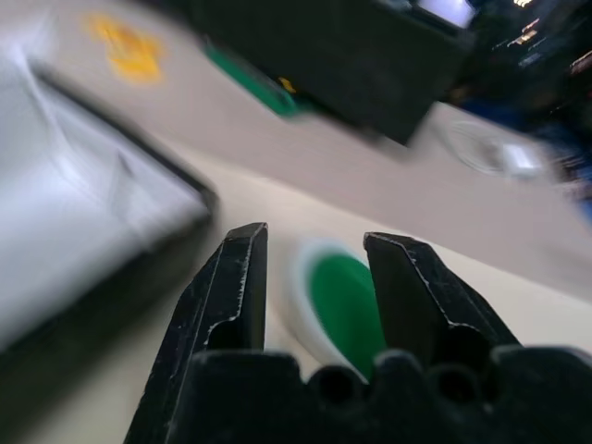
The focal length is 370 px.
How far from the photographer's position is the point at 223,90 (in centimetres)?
40.2

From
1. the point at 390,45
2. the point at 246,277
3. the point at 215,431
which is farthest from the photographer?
the point at 390,45

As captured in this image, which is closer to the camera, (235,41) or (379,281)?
(379,281)

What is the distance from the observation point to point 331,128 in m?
0.415

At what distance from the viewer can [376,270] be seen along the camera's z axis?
10.1 cm

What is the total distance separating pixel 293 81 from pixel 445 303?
12.74 inches

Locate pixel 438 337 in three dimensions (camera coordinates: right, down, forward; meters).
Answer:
(0.026, 0.021, 0.066)

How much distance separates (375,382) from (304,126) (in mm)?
372

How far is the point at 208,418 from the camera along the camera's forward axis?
5.1 centimetres

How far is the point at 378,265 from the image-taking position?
97mm

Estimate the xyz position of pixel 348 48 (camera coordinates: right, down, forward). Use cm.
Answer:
(4.9, -15.3, 32.2)

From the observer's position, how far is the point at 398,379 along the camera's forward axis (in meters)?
0.057

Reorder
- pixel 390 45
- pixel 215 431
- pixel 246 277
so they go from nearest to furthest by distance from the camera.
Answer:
pixel 215 431
pixel 246 277
pixel 390 45

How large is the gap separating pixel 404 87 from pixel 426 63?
2.6 cm

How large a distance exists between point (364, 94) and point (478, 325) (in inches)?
12.01

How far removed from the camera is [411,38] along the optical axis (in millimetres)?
300

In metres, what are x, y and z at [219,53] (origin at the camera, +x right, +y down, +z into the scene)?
(-0.073, -0.170, 0.368)

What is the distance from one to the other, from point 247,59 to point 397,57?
14.4 cm

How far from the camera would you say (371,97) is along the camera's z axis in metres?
0.334

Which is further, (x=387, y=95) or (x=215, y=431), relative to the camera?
(x=387, y=95)

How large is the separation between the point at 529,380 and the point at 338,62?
323mm

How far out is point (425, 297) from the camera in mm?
71

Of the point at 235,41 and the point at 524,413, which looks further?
the point at 235,41
